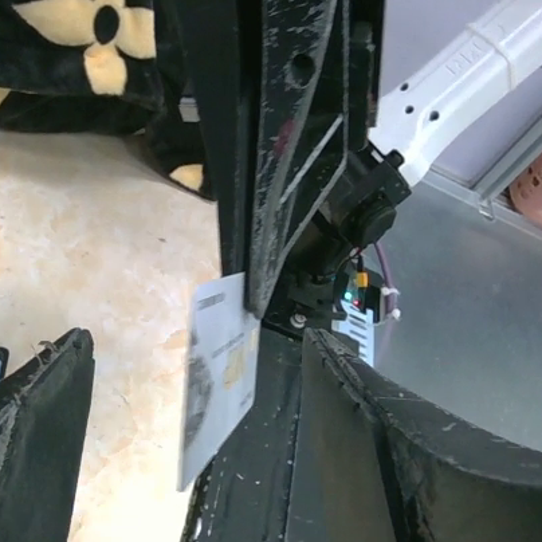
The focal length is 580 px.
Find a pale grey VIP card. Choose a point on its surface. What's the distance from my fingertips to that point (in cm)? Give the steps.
Where the fingertips would meet: at (195, 343), depth ≈ 14.9 cm
Pale grey VIP card: at (223, 328), depth ≈ 17.0 cm
Ahead = object depth − fingertip depth = 17.0 − 14.9 = 2.1 cm
Right of the fingertips ≈ 0.8 cm
Down from the fingertips ≈ -0.2 cm
Straight-line distance = √(ahead² + right² + down²) = √(2.1² + 0.8² + (-0.2)²) = 2.3 cm
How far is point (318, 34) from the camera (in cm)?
16.5
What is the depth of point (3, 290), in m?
0.439
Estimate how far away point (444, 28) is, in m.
0.702
